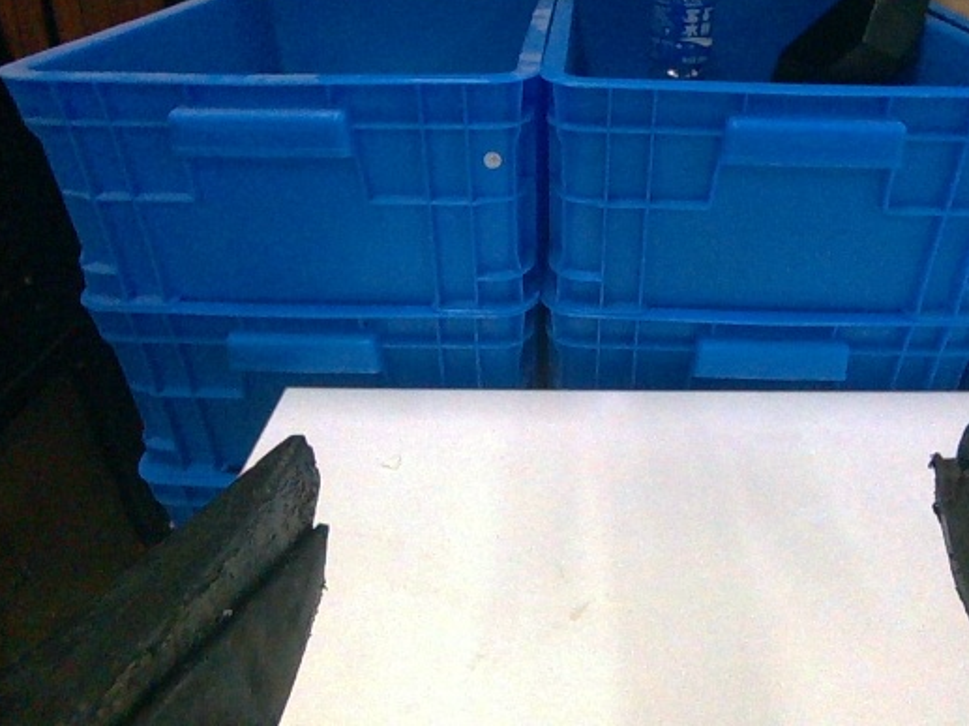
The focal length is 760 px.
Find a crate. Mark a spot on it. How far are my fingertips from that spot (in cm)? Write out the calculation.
Where the fingertips would meet: at (634, 463), depth ~ 10.0 cm
Crate: at (304, 139), depth ~ 42.8 cm
Ahead = object depth - fingertip depth = 42.8 - 10.0 = 32.8 cm
Right of the fingertips ~ -15.8 cm
Down from the fingertips ~ -10.9 cm
Total distance = sqrt(ahead**2 + right**2 + down**2) = sqrt(32.8**2 + (-15.8)**2 + (-10.9)**2) = 38.0 cm
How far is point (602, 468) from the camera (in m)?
0.454
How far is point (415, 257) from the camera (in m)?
0.483
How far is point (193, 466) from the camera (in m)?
0.579
